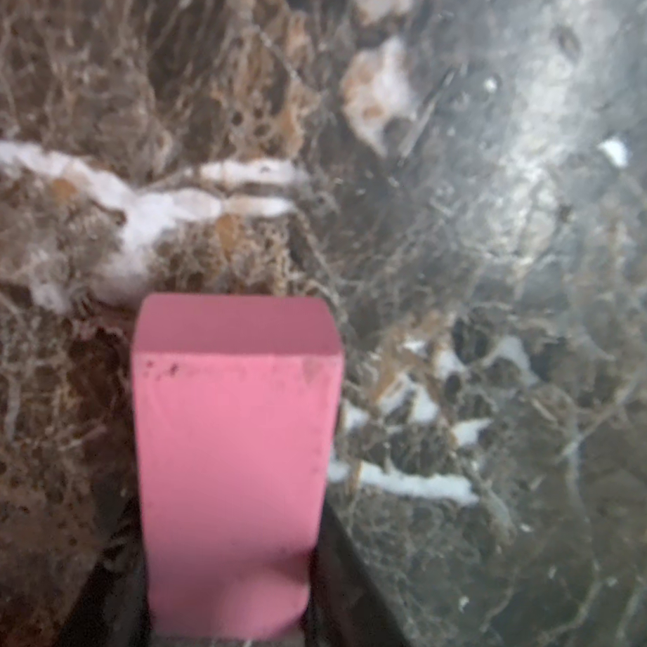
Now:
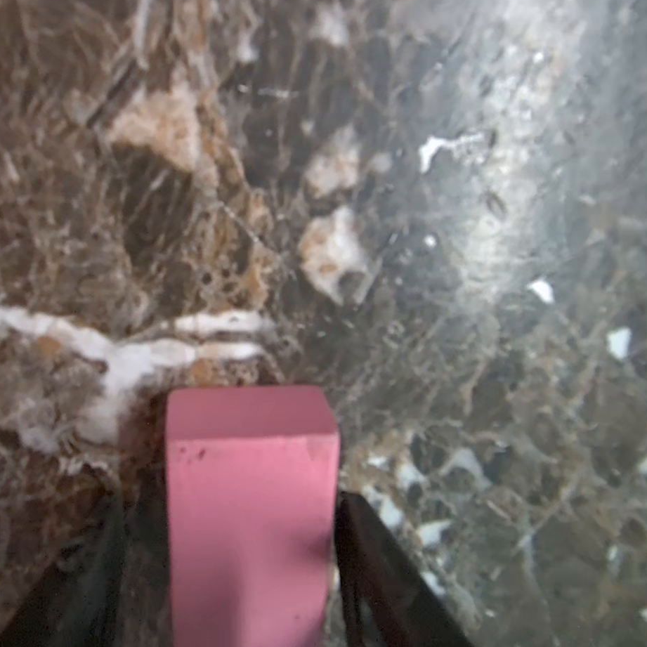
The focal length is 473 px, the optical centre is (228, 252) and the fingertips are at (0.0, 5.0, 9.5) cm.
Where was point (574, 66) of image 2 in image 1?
out of view
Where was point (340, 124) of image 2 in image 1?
out of view
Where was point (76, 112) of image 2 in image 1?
out of view
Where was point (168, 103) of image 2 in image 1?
out of view
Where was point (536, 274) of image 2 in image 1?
[609, 131]
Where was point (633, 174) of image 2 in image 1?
out of view
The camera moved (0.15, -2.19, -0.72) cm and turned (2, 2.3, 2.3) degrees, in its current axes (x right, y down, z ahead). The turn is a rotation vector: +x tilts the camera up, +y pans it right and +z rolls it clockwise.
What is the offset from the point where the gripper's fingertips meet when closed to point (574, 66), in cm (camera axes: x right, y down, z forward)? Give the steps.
Same point in image 1: out of view, so can't triangulate
Depth ≈ 7.7 cm
Right of the camera = (x - centre x) · depth / focal length = (574 - 228) · 7.7 / 473 = 5.6 cm
Down from the camera = (y - centre y) · depth / focal length = (66 - 252) · 7.7 / 473 = -3.0 cm
From the fingertips = (right, down, depth) - fingertips = (5.6, -3.0, 7.7) - (0.0, 5.0, 9.5) = (5.6, -8.0, -1.8) cm
Would the fingertips close on that exact spot? no
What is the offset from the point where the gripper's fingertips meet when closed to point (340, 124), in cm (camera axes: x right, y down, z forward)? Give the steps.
Same point in image 1: out of view, so can't triangulate
Depth ≈ 7.8 cm
Right of the camera = (x - centre x) · depth / focal length = (340 - 228) · 7.8 / 473 = 1.8 cm
Down from the camera = (y - centre y) · depth / focal length = (124 - 252) · 7.8 / 473 = -2.1 cm
From the fingertips = (right, down, depth) - fingertips = (1.8, -2.1, 7.8) - (0.0, 5.0, 9.5) = (1.8, -7.1, -1.7) cm
Would the fingertips close on that exact spot? no
